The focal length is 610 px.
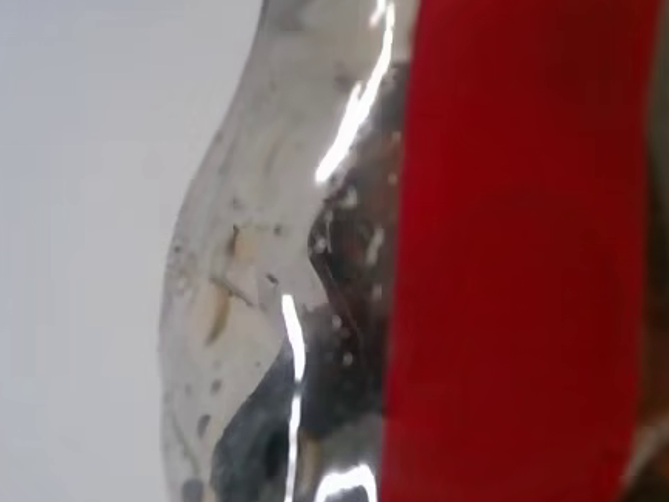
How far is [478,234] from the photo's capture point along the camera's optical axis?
154 millimetres

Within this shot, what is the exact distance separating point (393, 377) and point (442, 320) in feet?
0.085

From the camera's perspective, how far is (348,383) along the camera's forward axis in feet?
0.260

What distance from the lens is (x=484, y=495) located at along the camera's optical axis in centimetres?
6.4

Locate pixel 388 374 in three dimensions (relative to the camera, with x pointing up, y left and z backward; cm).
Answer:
(-1.8, -0.8, -8.7)

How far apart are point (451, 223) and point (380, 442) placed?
97 millimetres

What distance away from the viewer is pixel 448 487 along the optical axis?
6.5cm

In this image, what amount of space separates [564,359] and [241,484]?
0.283 feet

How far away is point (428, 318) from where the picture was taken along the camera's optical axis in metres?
0.109

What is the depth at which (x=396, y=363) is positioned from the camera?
91mm

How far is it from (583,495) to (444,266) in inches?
3.03

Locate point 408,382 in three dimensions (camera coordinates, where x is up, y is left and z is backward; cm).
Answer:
(-1.9, -1.1, -8.7)

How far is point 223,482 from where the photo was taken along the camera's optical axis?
0.066m

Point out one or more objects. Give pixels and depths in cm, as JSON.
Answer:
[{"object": "red label strip", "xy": [521, 254], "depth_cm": 15.1}]

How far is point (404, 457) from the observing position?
67 millimetres
